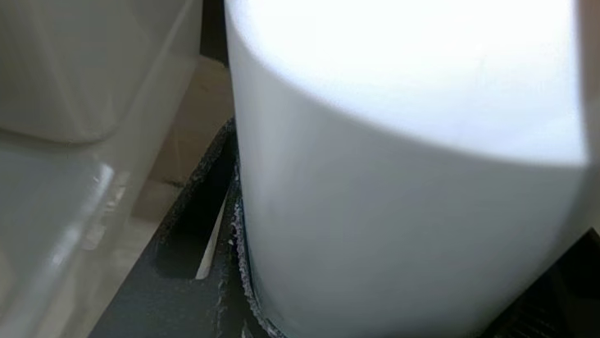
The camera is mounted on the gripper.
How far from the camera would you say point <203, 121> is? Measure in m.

0.646m

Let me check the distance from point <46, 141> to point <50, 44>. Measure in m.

0.071m

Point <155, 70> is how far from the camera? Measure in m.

0.279m

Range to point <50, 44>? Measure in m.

0.186m

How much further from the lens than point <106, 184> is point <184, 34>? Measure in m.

0.072m

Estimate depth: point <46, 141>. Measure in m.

0.244m

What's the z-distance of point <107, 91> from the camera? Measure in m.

0.229m

